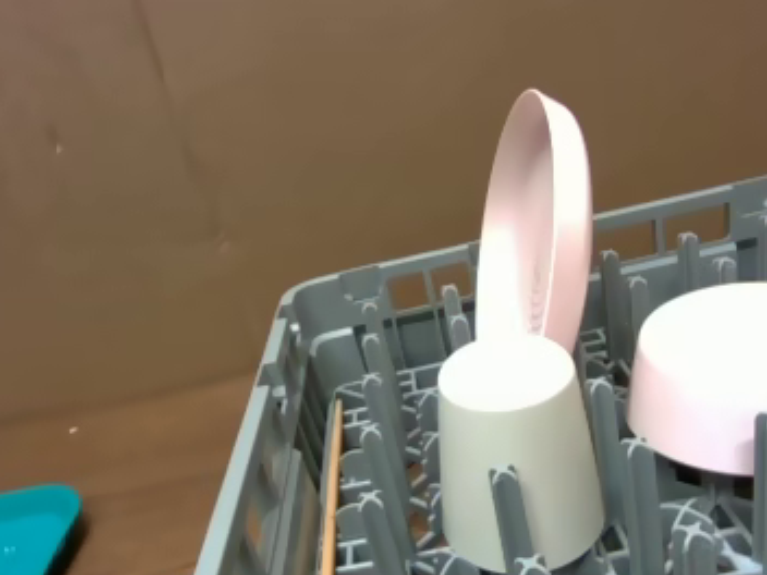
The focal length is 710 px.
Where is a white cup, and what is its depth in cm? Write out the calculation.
Position in the image: (515, 423)
Opposite edges: (441, 457), (591, 448)
Apparent size = sqrt((591 - 441)^2 + (457 - 448)^2) = 150 px
Real size ≈ 6.2 cm
Depth = focal length * real size / apparent size = 710 * 6.2 / 150 = 29.3 cm
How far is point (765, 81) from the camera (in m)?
0.544
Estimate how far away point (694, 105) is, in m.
0.551
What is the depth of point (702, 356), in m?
0.313
